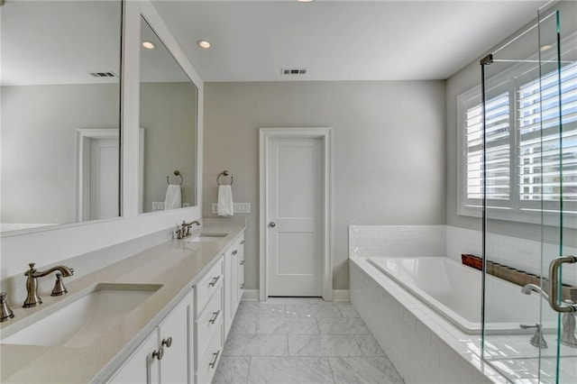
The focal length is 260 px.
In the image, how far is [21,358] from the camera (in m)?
0.61

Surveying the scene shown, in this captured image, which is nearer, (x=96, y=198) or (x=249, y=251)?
(x=96, y=198)

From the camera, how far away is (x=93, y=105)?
4.50 feet

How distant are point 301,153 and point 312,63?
1016 millimetres

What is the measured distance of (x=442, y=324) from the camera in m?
1.55

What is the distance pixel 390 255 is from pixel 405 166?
1.11m

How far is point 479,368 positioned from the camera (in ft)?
3.90

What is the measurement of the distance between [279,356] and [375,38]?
281 centimetres

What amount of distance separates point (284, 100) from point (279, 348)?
2.62 metres

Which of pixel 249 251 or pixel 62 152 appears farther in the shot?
pixel 249 251

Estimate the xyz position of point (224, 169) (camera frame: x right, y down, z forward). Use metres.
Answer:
(-0.77, -0.27, 3.15)

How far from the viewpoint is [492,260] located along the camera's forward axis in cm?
158

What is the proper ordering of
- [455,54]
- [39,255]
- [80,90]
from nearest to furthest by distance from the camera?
[39,255], [80,90], [455,54]

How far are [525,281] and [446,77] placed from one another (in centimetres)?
260

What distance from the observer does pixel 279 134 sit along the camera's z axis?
123 inches

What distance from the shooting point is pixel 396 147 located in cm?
317

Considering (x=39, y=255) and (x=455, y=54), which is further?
(x=455, y=54)

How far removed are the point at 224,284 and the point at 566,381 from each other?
190cm

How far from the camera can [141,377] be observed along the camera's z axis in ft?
2.64

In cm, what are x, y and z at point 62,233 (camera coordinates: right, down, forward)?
(-102, 18, 117)

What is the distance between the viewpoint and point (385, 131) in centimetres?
317

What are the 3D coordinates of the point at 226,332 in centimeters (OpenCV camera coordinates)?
(-48, 110, 203)

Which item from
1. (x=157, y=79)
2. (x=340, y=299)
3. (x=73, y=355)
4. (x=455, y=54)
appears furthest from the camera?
(x=340, y=299)
